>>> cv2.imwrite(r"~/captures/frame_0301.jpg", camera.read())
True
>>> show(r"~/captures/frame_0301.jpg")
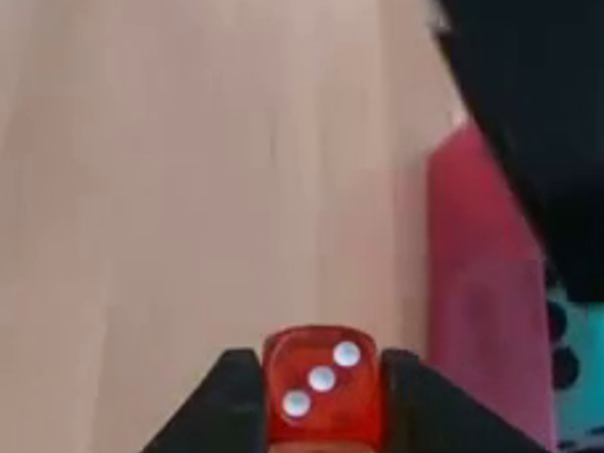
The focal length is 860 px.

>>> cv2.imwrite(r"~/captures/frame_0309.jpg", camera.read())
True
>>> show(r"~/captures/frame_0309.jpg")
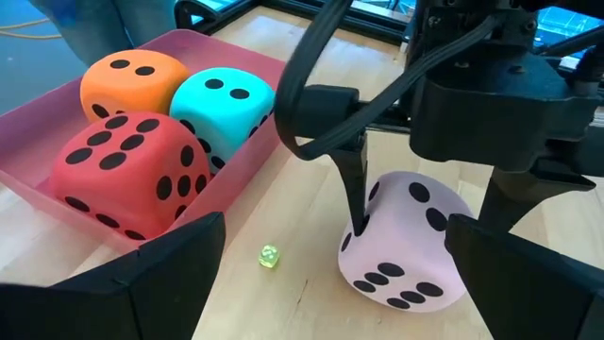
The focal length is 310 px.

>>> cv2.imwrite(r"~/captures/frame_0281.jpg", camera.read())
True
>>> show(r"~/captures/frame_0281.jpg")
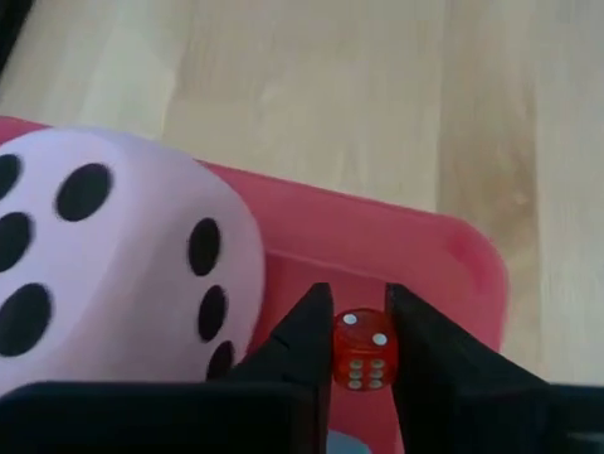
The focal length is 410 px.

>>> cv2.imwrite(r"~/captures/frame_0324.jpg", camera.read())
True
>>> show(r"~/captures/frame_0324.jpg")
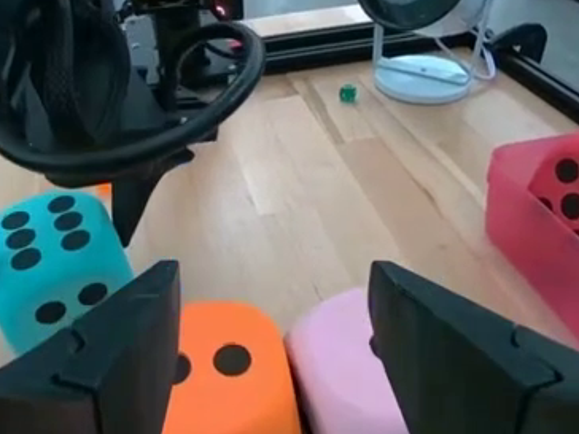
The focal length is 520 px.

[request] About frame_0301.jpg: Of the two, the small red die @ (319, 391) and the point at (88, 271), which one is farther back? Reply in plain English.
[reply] I think the point at (88, 271).
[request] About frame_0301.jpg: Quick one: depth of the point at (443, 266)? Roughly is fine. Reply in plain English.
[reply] 40 centimetres from the camera.
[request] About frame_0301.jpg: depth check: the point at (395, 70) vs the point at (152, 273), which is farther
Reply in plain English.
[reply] The point at (395, 70) is deeper.
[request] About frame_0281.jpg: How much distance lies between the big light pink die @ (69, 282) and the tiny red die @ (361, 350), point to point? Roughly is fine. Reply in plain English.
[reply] roughly 6 centimetres
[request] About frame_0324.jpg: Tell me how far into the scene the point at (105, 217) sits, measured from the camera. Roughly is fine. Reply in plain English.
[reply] 31 centimetres or so.
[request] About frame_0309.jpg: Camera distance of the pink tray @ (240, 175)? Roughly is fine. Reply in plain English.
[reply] Somewhere near 28 centimetres.
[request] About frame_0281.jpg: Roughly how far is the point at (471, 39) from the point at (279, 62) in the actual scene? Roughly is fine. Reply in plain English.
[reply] Around 10 centimetres, point to point.
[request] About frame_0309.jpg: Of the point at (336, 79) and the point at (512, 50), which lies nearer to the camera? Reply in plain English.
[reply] That would be the point at (512, 50).
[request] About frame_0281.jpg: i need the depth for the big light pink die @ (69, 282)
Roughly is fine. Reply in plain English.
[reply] It's roughly 9 centimetres from the lens.
